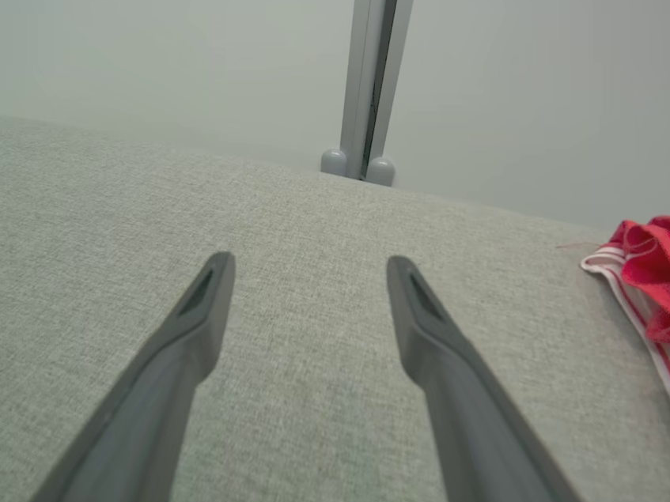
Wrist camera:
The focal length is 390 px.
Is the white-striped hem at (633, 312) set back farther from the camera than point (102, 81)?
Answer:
No.
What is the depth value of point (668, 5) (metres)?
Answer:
0.374 m.
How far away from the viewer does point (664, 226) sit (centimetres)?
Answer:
20.3 cm.
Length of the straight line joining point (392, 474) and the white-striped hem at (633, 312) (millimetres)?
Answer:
150 mm.
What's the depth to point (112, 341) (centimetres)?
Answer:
15.0 cm.
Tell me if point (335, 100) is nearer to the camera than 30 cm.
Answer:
No.
